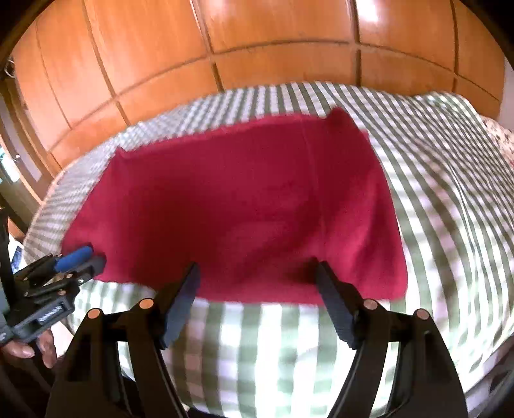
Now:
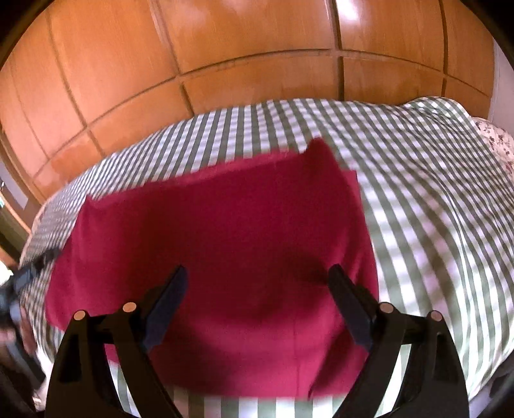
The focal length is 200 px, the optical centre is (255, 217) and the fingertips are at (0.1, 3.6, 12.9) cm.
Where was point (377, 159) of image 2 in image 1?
[388, 133]
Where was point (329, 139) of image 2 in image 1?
[347, 112]
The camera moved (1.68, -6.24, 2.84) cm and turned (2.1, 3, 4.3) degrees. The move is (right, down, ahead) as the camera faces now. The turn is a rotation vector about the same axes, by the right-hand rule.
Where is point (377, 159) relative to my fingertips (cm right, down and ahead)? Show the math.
Match in image 1: (388, 133)
Lens distortion: too large to triangulate
Depth by eye ≈ 25.1 cm
Right of the camera ≈ 18.5 cm
Down from the camera ≈ -8.7 cm
From the fingertips = (right, down, depth) - fingertips = (18.5, -8.7, 25.1) - (0.1, 3.6, 12.9) = (18.4, -12.3, 12.2) cm
Between the fingers? no
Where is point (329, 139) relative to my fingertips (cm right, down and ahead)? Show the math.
Match in image 1: (347, 112)
Lens distortion: too large to triangulate
Depth by eye ≈ 28.1 cm
Right of the camera ≈ 11.5 cm
Down from the camera ≈ -12.1 cm
From the fingertips = (right, down, depth) - fingertips = (11.5, -12.1, 28.1) - (0.1, 3.6, 12.9) = (11.4, -15.7, 15.2) cm
Between the fingers? no
